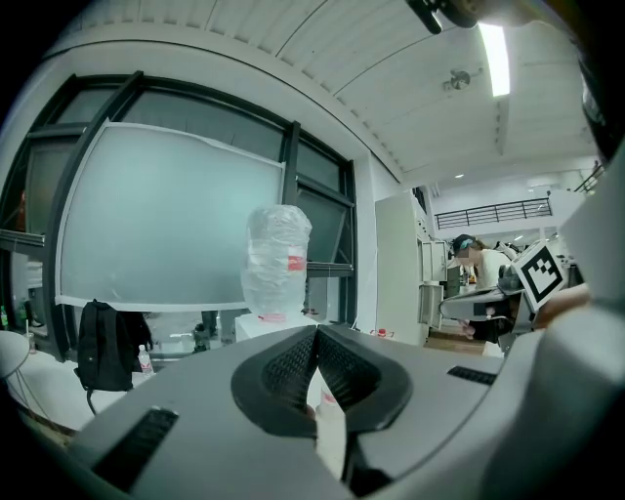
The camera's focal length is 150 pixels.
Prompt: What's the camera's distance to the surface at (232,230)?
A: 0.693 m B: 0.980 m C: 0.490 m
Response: B

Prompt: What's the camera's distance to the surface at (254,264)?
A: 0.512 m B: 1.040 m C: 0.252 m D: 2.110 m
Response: A

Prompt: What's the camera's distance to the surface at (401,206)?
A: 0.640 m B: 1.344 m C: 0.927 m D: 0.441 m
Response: B

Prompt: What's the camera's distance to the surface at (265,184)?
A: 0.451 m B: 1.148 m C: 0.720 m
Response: B

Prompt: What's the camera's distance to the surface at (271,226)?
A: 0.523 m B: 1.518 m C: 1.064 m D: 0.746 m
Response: A

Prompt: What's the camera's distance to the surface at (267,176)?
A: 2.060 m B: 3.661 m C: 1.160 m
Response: C

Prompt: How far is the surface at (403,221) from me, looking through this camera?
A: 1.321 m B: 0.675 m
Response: A

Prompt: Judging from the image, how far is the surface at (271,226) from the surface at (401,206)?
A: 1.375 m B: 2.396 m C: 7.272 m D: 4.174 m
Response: A

